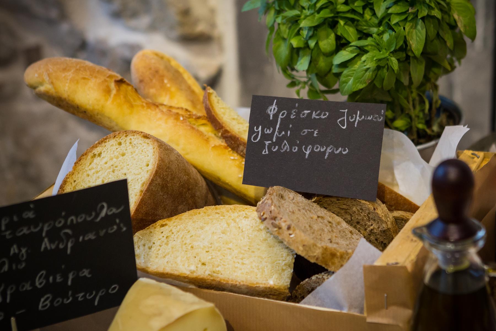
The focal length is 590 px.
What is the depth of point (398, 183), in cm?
64.9
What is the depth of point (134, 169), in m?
0.601
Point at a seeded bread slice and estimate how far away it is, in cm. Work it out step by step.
Location: (308, 227)
Endpoints: (262, 198), (350, 255)
Apparent span = √((350 - 262)² + (255 - 198)²) = 105 px
Actual span ≈ 9.5 cm
Distance = focal length × actual span / apparent span = 590 × 9.5 / 105 = 53.4 cm
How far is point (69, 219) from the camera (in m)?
0.492
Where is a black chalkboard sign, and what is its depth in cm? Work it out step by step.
Location: (315, 146)
Endpoints: (248, 140), (380, 152)
Apparent span = √((380 - 248)² + (152 - 140)²) = 133 px
Actual span ≈ 13.1 cm
Distance = focal length × actual span / apparent span = 590 × 13.1 / 133 = 58.1 cm
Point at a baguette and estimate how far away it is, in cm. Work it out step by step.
Location: (137, 115)
Endpoints: (34, 63), (264, 188)
Apparent span = √((264 - 34)² + (188 - 63)²) = 262 px
Actual span ≈ 30.4 cm
Distance = focal length × actual span / apparent span = 590 × 30.4 / 262 = 68.5 cm
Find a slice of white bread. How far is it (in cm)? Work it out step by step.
Location: (217, 252)
Endpoints: (134, 237), (291, 264)
Apparent span = √((291 - 134)² + (264 - 237)²) = 159 px
Actual span ≈ 15.2 cm
Distance = focal length × actual span / apparent span = 590 × 15.2 / 159 = 56.4 cm
